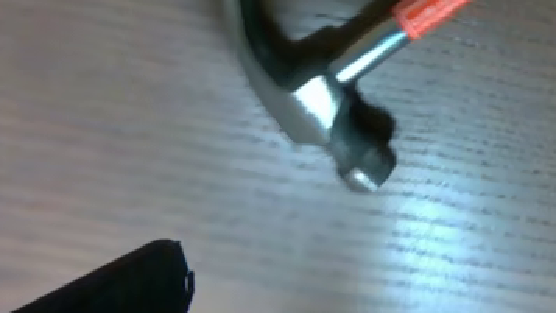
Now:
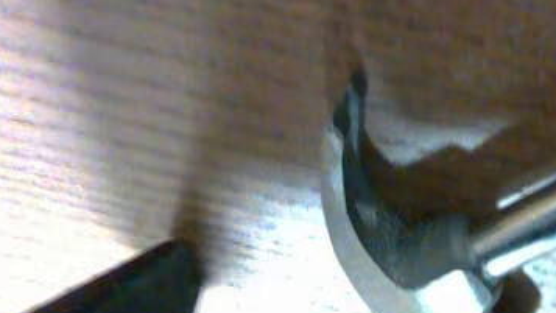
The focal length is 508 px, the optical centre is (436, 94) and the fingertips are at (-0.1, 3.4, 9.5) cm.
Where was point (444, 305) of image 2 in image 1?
[314, 102]
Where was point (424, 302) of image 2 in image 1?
[301, 100]
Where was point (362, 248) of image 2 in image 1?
[258, 68]
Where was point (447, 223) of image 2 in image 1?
[313, 54]
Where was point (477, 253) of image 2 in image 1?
[330, 67]
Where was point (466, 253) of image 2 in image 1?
[323, 67]
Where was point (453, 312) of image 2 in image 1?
[320, 106]
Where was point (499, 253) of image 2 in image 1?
[344, 66]
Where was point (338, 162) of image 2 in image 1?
[237, 3]
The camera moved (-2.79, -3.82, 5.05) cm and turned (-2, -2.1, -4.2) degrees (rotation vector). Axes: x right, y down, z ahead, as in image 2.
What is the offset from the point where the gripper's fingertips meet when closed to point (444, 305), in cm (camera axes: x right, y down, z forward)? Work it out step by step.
Match in image 1: (314, 102)
Lens distortion: small
With the camera's turn undone = (314, 102) rotated by (2, 2.1, 4.2) degrees = (334, 76)
Parallax in y = 76 - 305 = -229 px
Pixels from centre = 76 - 94 = -18 px
Depth = (focal length · move down - pixels from centre · move ahead) / parallax = (508 · (-3.82) - (-18) · 5.05) / (-229) = (-1940.56 - (-90.9)) / (-229) = -1849.66 / (-229) = 8.1 cm
Right of the camera = (x - centre x) · depth / focal length = (444 - 436) · 8.1 / 508 = 0.1 cm
Down from the camera = (y - centre y) · depth / focal length = (305 - 94) · 8.1 / 508 = 3.4 cm
Offset = (right, down, depth) - fingertips = (0.1, 3.4, 8.1) - (-0.1, 3.4, 9.5) = (0.2, 0.0, -1.4) cm
Is that point where the fingertips would close? yes
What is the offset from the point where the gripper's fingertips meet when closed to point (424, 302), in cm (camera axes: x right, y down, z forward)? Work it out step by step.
Match in image 1: (301, 100)
Lens distortion: small
With the camera's turn undone = (301, 100) rotated by (2, 2.1, 4.2) degrees = (321, 73)
Parallax in y = 73 - 302 = -229 px
Pixels from centre = 73 - 94 = -21 px
Depth = (focal length · move down - pixels from centre · move ahead) / parallax = (508 · (-3.82) - (-21) · 5.05) / (-229) = (-1940.56 - (-106.05)) / (-229) = -1834.51 / (-229) = 8.0 cm
Right of the camera = (x - centre x) · depth / focal length = (424 - 436) · 8.0 / 508 = -0.2 cm
Down from the camera = (y - centre y) · depth / focal length = (302 - 94) · 8.0 / 508 = 3.3 cm
Offset = (right, down, depth) - fingertips = (-0.2, 3.3, 8.0) - (-0.1, 3.4, 9.5) = (-0.1, -0.1, -1.5) cm
Is that point where the fingertips would close? yes
